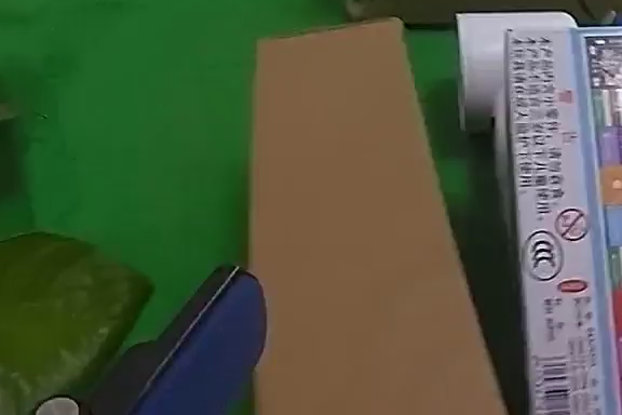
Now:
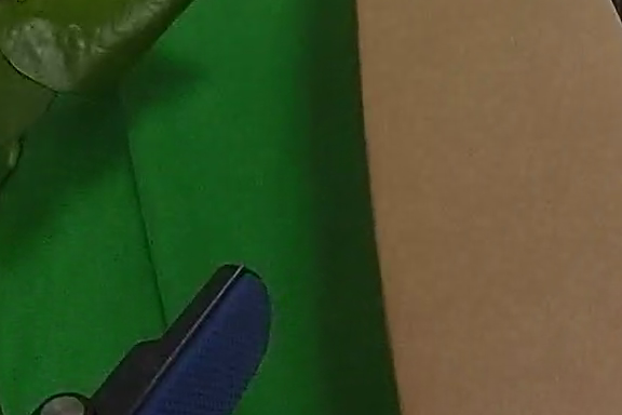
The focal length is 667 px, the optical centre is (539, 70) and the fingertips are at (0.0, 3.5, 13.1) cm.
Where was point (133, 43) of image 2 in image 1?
[74, 383]
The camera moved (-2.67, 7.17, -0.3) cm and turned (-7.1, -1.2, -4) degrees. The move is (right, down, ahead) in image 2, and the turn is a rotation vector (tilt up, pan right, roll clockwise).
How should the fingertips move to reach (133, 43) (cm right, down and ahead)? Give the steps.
Same point in image 1: (74, 383)
Lens distortion: too large to triangulate
Estimated depth ≈ 17.8 cm
Right of the camera ≈ -12.5 cm
Down from the camera ≈ -0.8 cm
Offset = (right, down, depth) − fingertips = (-12.5, -0.8, 17.8) − (0.0, 3.5, 13.1) = (-12.5, -4.3, 4.7) cm
Is that point where the fingertips would close? no
